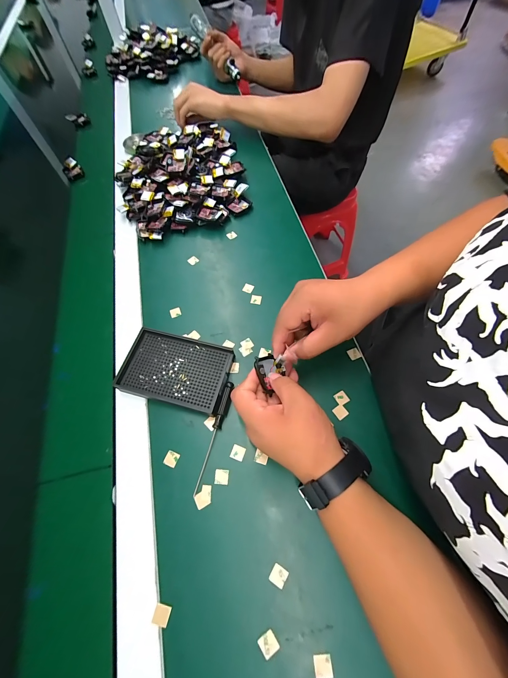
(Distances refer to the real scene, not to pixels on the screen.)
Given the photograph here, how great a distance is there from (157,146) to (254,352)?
1.656ft

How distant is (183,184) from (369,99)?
469 millimetres

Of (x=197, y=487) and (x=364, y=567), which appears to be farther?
(x=197, y=487)

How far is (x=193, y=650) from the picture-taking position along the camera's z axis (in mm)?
250

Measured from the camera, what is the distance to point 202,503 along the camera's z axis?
299 mm

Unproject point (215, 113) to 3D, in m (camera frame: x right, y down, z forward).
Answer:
(-0.086, -0.505, 0.602)

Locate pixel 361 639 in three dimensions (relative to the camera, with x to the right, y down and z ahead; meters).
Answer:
(0.099, 0.275, 0.246)

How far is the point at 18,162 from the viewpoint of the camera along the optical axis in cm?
108.6

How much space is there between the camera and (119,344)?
0.40 metres

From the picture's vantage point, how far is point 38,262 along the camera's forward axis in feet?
3.78

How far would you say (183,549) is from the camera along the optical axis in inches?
11.20

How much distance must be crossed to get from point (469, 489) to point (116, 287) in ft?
1.66

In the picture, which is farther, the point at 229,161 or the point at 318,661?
the point at 229,161

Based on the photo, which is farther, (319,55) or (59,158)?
(59,158)

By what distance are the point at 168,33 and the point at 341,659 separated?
136.0cm

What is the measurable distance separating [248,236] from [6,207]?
1179 mm

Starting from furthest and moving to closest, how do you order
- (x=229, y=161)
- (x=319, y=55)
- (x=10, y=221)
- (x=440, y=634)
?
(x=10, y=221)
(x=319, y=55)
(x=229, y=161)
(x=440, y=634)

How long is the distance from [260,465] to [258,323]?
0.629 ft

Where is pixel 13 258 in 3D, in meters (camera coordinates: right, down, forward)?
(-0.966, -0.323, 1.076)

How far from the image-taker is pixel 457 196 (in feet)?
5.30

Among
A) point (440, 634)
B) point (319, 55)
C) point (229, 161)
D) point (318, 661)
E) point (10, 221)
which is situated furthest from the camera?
point (10, 221)

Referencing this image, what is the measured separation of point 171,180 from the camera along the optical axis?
0.51m

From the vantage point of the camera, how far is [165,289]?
1.451 feet
